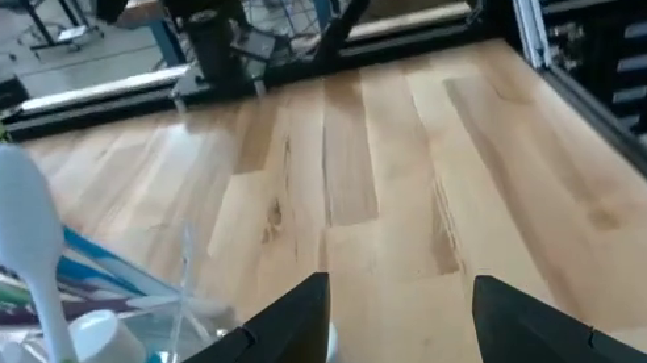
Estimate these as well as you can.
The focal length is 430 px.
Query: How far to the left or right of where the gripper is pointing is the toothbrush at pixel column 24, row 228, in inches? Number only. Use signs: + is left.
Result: 4
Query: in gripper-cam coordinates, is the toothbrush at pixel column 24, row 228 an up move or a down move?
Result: up
